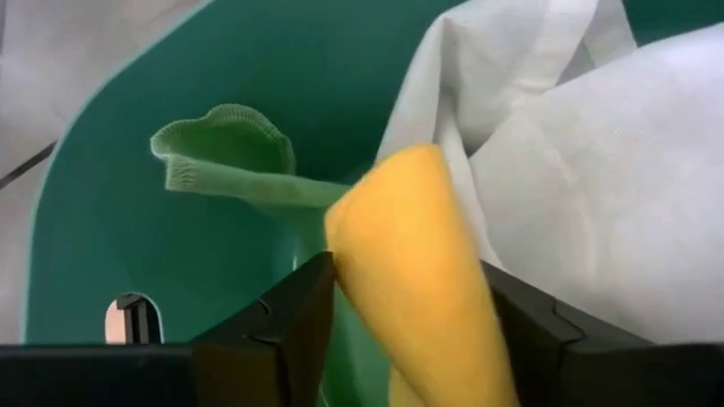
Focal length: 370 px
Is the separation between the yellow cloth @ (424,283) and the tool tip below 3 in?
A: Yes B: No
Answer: A
